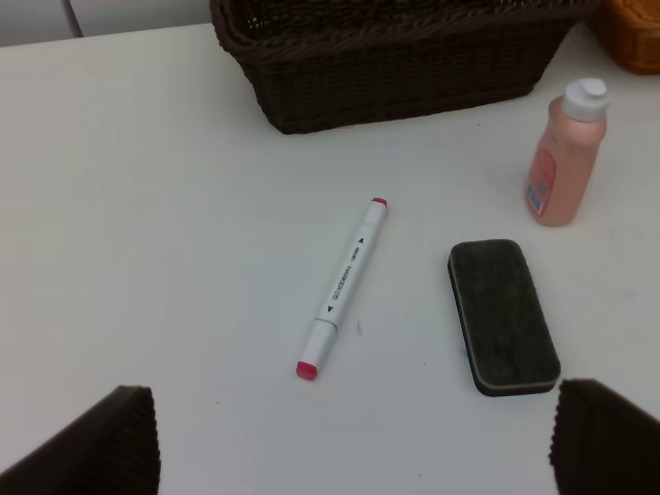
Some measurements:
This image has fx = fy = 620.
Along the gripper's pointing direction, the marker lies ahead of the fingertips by 11 in.
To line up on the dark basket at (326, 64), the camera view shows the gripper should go up.
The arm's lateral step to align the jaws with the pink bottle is 6 in right.
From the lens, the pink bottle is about 17 in away.
